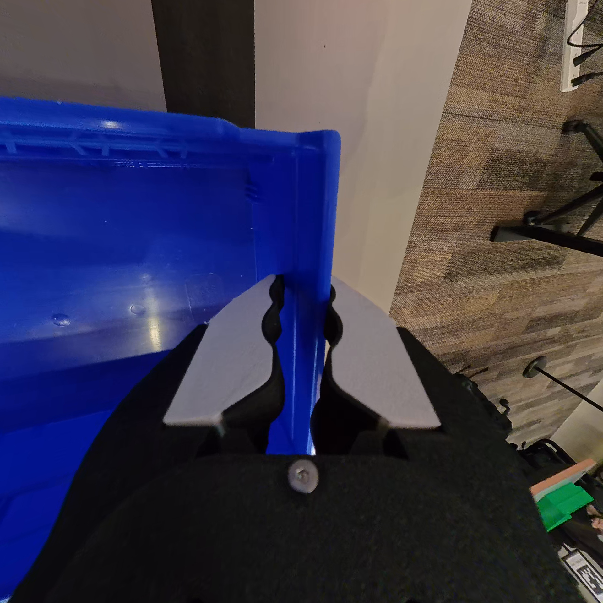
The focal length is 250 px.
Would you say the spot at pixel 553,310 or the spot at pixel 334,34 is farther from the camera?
spot at pixel 553,310

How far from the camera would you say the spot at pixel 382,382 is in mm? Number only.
73

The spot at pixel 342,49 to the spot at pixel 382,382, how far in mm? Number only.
191

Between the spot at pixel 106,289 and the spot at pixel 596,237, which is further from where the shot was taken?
spot at pixel 596,237

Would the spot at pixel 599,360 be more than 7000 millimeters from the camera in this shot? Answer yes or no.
No

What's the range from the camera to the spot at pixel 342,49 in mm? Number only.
151

